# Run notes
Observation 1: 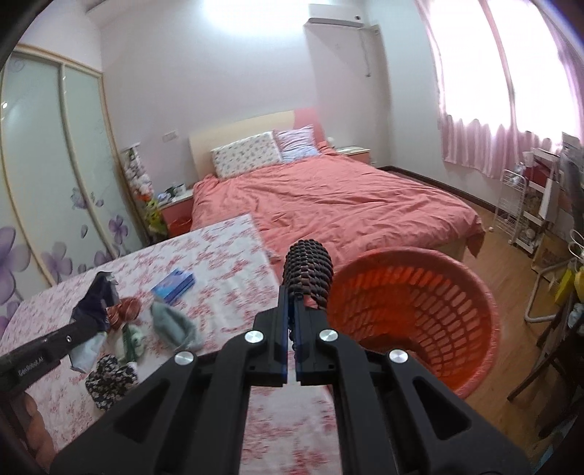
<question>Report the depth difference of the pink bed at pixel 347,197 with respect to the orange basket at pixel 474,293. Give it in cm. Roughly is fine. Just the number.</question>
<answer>97</answer>
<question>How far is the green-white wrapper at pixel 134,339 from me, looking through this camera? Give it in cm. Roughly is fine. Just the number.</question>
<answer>23</answer>
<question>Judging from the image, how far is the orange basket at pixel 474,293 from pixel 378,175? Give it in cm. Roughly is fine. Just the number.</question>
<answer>139</answer>
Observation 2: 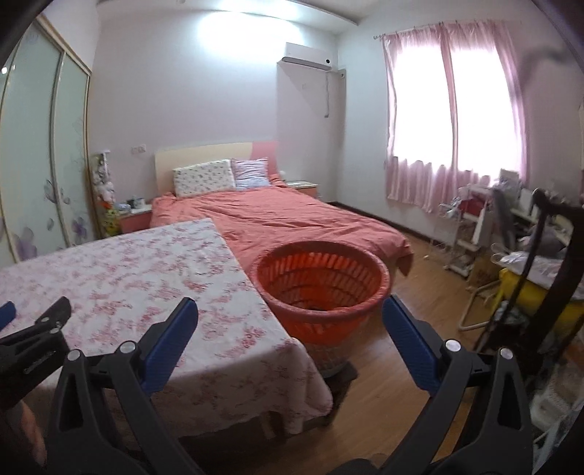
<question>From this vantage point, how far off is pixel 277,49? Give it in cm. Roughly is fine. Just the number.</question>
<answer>228</answer>
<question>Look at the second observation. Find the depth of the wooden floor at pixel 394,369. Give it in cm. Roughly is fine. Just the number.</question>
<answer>90</answer>
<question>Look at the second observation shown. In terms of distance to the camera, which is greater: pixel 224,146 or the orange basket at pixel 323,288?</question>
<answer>pixel 224,146</answer>
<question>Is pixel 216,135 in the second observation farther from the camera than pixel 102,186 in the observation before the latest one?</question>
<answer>yes</answer>
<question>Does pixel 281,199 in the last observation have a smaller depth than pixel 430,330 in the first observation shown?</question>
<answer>no</answer>
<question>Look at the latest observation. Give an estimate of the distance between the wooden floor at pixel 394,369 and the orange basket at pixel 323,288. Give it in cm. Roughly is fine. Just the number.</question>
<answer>74</answer>
